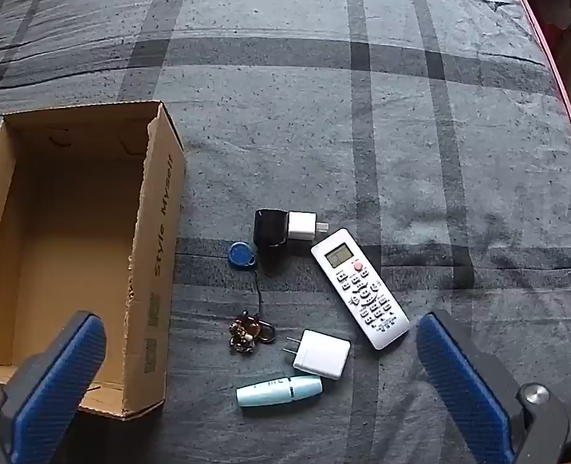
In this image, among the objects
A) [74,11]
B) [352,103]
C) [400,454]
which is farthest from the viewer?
[74,11]

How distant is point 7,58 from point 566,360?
1.004 meters

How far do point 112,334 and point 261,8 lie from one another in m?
0.510

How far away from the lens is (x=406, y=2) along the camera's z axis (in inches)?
20.88

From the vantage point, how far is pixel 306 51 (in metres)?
0.496

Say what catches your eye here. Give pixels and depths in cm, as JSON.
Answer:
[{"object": "pale blue tube", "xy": [279, 392], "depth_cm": 36.5}, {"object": "empty open cardboard box", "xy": [154, 269], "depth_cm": 34.6}, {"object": "blue round tag", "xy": [241, 254], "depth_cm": 41.8}, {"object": "keychain", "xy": [248, 331], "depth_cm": 39.6}, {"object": "white remote", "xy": [359, 288], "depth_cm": 40.2}, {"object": "white plug", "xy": [321, 353], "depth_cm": 37.9}]

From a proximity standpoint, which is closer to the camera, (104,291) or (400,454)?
(400,454)

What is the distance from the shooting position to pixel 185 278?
412 millimetres

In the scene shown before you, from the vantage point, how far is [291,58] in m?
0.492

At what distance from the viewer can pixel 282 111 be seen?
0.471m

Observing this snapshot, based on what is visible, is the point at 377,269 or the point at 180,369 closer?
the point at 180,369

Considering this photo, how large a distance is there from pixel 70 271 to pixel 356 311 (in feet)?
1.113

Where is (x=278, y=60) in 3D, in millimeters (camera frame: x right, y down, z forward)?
(-8, -238, 491)

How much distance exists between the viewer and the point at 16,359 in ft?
1.228

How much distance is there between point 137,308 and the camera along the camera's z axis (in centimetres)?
30.4

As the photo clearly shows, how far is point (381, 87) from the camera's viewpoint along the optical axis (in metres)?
0.484

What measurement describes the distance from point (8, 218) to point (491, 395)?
1.605 feet

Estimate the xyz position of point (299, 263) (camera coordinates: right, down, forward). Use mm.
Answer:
(16, 35, 422)
